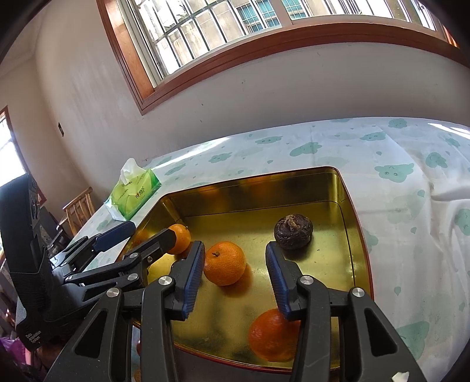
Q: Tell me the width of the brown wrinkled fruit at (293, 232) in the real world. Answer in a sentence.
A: To fit around the brown wrinkled fruit at (293, 232), the fingers should spread 3.7 centimetres.
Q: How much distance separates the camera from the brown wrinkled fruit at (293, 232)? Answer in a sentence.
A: The camera sees the brown wrinkled fruit at (293, 232) at a depth of 15.3 centimetres.
